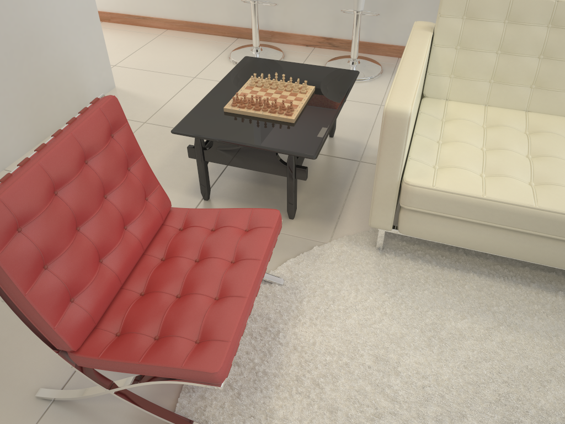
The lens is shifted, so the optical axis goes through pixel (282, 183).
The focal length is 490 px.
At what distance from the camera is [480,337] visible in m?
1.83

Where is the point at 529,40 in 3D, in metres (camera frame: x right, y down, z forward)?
(1.11, -0.64, 2.20)

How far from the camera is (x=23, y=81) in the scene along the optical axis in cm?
274

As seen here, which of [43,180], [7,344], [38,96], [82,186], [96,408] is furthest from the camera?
[38,96]

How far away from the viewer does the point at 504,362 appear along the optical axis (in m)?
1.75

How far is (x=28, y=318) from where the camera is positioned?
4.47 ft

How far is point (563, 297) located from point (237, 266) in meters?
1.35

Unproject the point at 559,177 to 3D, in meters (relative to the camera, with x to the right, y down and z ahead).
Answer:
(1.08, -0.02, 1.90)

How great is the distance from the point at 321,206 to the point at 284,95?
1.95 feet

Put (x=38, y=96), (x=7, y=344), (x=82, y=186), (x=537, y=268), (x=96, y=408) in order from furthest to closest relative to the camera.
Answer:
1. (x=38, y=96)
2. (x=537, y=268)
3. (x=7, y=344)
4. (x=96, y=408)
5. (x=82, y=186)

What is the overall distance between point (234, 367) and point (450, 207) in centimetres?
100

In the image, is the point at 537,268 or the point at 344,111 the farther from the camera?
the point at 344,111

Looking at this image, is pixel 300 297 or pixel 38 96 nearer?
pixel 300 297

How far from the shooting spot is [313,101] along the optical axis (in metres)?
2.46

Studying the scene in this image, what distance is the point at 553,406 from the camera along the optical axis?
1.62 metres

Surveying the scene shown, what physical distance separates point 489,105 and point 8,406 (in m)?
2.33

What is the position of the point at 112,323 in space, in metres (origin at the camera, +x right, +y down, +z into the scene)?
(-0.53, 0.44, 1.51)

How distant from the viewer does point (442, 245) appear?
7.30ft

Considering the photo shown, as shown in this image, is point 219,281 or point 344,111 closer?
point 219,281

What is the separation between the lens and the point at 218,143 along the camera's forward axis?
7.40 ft

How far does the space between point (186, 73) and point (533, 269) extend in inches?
107

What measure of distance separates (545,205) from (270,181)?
1.33m

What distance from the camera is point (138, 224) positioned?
5.67 ft
